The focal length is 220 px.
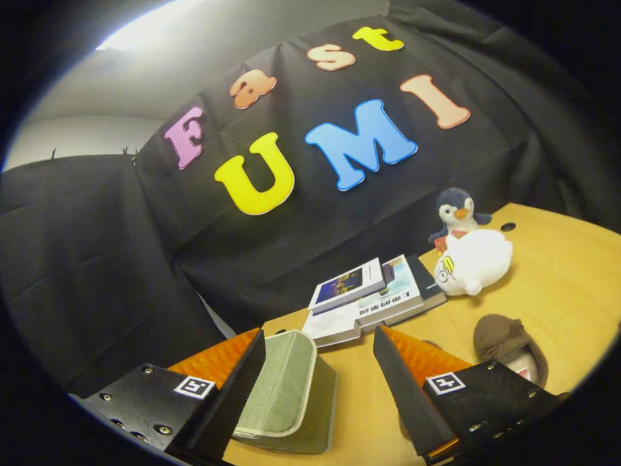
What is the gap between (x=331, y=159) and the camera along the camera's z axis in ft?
2.594

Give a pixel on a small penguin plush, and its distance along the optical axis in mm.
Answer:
(459, 219), 476 mm

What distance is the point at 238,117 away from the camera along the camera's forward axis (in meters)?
0.842

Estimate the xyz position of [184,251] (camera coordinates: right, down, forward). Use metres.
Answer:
(-0.651, 0.103, 1.024)

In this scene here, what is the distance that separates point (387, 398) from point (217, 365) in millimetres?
357

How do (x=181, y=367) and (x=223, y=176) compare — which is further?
(x=223, y=176)

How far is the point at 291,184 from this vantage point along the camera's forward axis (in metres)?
0.852

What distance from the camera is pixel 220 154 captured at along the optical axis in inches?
35.16

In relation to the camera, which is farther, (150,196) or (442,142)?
(150,196)

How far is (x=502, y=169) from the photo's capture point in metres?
0.570

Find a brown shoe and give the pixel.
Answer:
(506, 345)

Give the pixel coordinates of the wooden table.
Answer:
[565, 289]

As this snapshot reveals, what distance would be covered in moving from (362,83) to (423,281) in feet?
2.790

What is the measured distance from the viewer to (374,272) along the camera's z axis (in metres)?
0.602

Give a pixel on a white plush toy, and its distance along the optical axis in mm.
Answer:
(475, 263), 371 mm

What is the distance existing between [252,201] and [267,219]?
0.106m

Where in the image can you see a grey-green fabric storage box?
[289,392]

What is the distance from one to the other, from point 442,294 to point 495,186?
0.559 metres

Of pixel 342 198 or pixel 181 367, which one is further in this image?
pixel 342 198

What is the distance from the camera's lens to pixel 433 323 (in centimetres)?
39.2

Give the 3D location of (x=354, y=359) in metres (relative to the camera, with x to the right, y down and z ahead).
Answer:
(0.096, 0.322, 0.416)

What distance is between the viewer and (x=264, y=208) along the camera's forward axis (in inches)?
35.26
